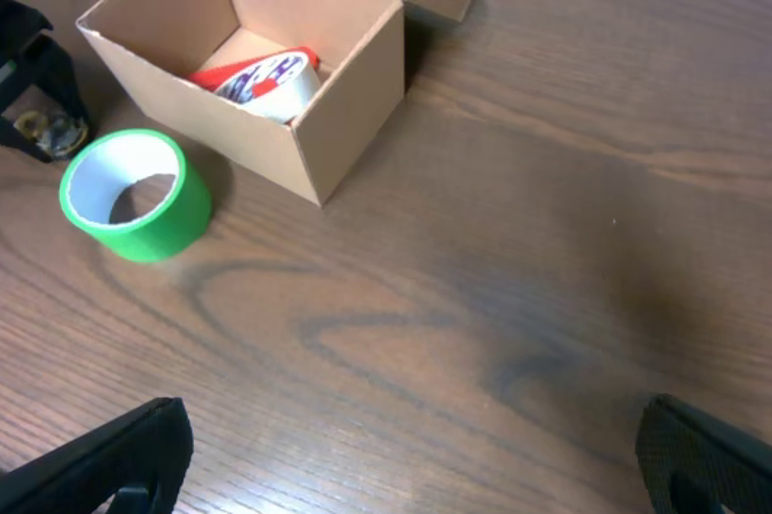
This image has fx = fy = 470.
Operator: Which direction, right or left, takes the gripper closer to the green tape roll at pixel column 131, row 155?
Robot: left
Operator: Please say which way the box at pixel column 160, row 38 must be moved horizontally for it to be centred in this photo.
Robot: right
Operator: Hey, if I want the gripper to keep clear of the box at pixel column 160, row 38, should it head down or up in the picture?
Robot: down
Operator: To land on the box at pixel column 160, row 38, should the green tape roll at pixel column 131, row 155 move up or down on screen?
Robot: up
